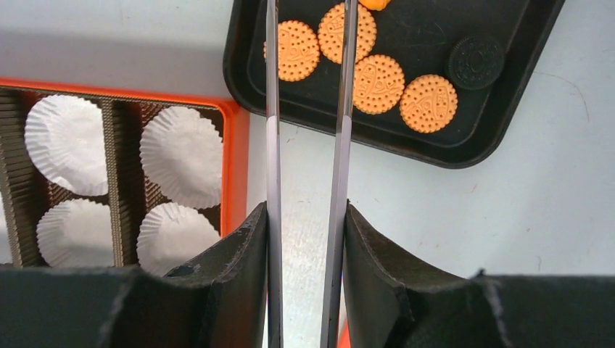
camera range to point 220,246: 3.6 in
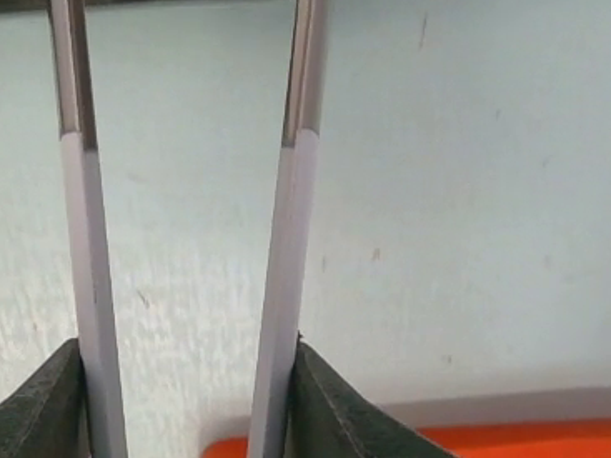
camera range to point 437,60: 8.2 in
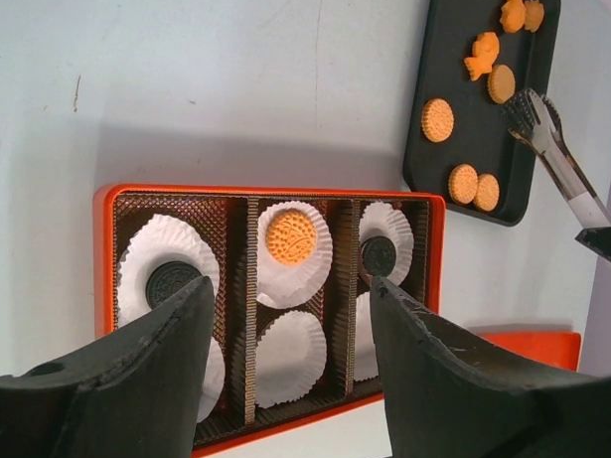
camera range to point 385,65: 17.8 in
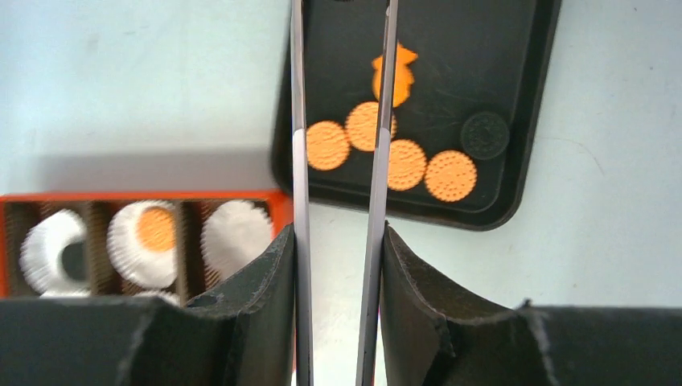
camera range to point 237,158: 14.7 in
